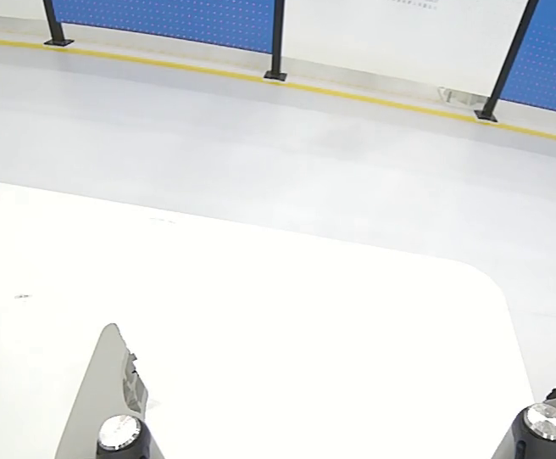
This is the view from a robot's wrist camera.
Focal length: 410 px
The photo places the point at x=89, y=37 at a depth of 236 centimetres.
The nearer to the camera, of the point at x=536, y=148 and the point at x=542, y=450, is the point at x=542, y=450.
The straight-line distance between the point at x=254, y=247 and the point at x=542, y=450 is 37 centimetres.
